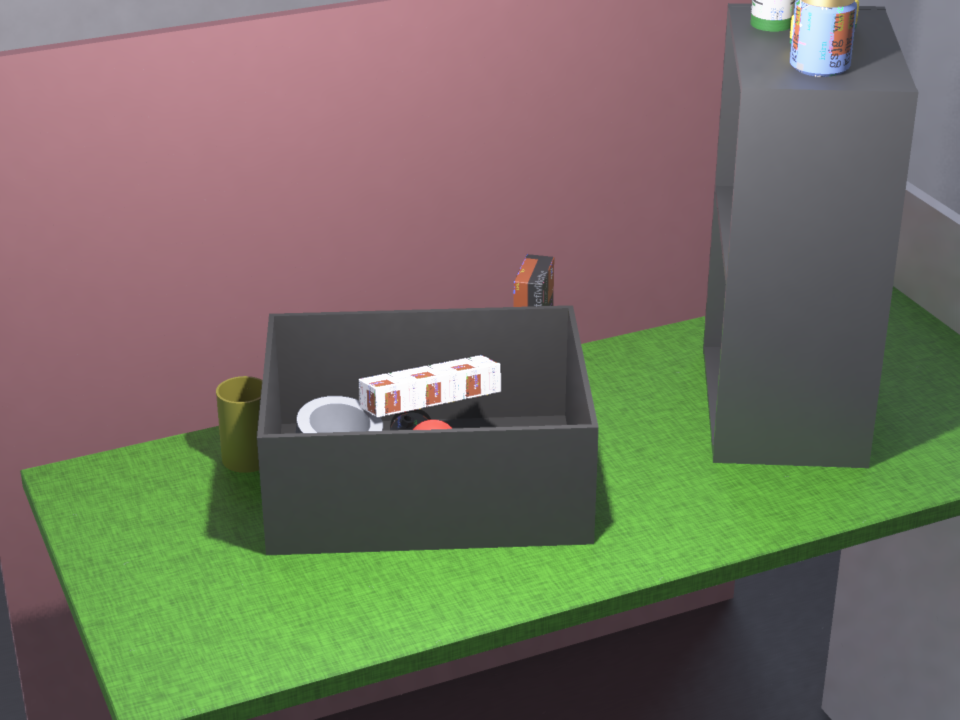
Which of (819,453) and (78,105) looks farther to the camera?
(78,105)

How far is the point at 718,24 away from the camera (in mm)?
2874

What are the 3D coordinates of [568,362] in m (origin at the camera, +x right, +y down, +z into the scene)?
(0.117, 0.003, 2.362)

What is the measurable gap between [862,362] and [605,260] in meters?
0.825

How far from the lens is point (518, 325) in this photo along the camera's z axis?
2.355 m

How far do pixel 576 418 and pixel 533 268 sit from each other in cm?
25.9

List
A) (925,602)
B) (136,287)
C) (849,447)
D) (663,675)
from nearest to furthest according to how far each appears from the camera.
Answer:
(849,447), (136,287), (925,602), (663,675)

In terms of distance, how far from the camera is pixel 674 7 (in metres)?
2.825

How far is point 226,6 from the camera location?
4.610m

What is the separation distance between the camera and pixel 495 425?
7.901 ft

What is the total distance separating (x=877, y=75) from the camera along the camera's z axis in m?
2.105

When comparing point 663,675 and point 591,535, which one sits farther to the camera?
point 663,675

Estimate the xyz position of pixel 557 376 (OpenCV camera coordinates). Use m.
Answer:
(0.104, 0.022, 2.398)

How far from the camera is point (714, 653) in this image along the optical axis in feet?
11.094

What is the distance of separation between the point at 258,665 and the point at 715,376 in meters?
0.838

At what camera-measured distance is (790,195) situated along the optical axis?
213.5 cm

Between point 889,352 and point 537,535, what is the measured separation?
705mm
